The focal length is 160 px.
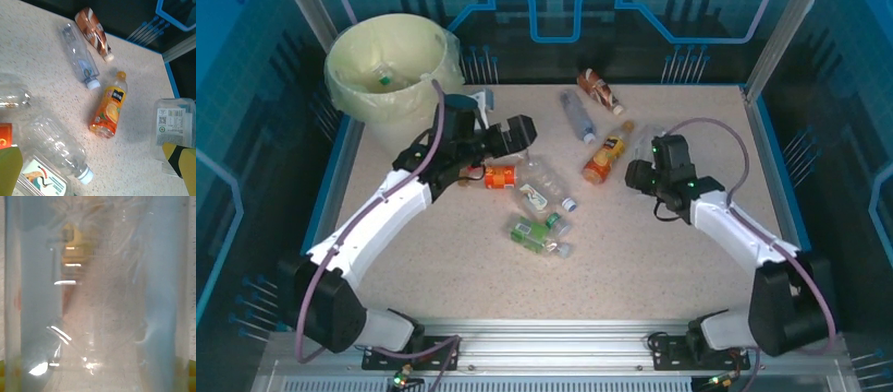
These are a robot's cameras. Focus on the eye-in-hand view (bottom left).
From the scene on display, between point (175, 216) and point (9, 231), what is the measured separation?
298 millimetres

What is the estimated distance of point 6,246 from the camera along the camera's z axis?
308 millimetres

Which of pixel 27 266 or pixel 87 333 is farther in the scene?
pixel 27 266

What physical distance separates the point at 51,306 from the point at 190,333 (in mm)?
189

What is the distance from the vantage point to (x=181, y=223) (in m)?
0.23

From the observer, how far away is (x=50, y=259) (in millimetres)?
256

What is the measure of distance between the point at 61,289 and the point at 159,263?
14.6 cm

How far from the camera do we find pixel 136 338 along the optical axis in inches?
8.17

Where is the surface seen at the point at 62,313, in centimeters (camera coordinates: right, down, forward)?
(-5.3, 2.9, 23.6)

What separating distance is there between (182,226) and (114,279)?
0.12 m

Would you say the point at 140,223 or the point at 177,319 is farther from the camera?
the point at 140,223

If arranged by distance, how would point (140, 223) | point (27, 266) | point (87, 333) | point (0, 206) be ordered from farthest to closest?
point (0, 206) → point (27, 266) → point (140, 223) → point (87, 333)

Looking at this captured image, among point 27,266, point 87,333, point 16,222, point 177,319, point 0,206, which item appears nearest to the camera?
point 177,319

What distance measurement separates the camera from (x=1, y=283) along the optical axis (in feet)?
0.95

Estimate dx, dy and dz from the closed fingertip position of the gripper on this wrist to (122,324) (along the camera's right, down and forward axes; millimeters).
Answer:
(34, 5, 123)

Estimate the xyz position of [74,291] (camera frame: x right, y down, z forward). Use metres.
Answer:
(-0.035, -0.005, 0.239)

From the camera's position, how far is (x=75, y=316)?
0.758ft

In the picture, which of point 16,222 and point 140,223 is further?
point 16,222

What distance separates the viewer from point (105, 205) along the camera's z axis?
257mm

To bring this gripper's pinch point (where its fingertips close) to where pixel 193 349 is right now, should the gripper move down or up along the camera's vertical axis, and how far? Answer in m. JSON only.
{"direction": "down", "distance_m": 0.029}

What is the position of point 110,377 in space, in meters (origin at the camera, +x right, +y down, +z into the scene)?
(0.015, 0.107, 0.202)

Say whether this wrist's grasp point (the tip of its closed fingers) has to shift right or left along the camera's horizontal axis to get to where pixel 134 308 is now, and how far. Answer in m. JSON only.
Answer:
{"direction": "right", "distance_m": 0.052}

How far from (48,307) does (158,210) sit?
0.22 m

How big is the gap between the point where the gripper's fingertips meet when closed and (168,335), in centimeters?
14.0

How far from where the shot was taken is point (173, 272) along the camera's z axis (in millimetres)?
217

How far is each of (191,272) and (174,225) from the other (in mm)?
74

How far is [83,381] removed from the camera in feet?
0.68
